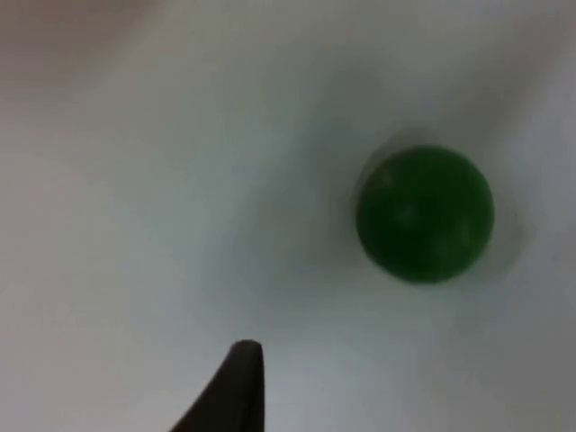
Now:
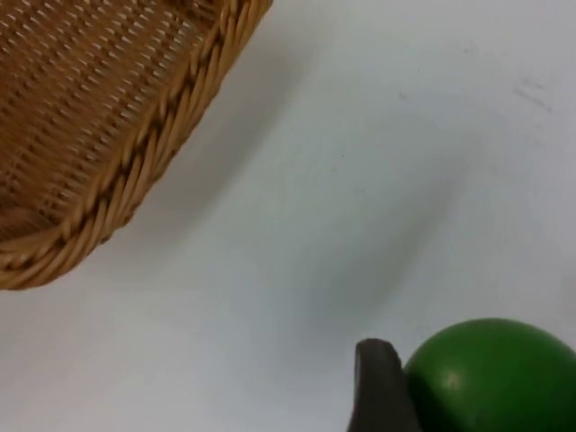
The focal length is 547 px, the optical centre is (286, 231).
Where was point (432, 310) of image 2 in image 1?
[539, 201]
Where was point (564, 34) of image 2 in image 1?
out of view
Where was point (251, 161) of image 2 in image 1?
out of view
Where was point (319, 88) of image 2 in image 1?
out of view
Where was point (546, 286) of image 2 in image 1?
out of view
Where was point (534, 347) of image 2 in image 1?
on the gripper
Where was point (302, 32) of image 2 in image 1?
out of view
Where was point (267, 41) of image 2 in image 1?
out of view
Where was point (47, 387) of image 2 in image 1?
out of view
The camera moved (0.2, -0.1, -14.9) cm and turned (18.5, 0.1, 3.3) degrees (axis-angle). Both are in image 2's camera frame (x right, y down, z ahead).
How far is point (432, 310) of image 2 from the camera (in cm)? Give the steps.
Same point in image 1: (539, 201)
Lens distortion: small
Without the rotation = (539, 201) rotated by (-18.5, -0.1, -3.3) degrees = (549, 366)
Disparity in x = 549 − 432 = 117 px
Pixels from centre = 549 − 286 = 263 px
Depth = (focal length × move right − pixels from centre × move ahead) ÷ disparity = (547 × 0.2 − 263 × (-14.9)) ÷ 117 = (109.4 − (-3918.7)) ÷ 117 = 4028.1 ÷ 117 = 34.4 cm
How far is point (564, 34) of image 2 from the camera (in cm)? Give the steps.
Same point in image 1: out of view, so can't triangulate
Depth ≈ 41.4 cm
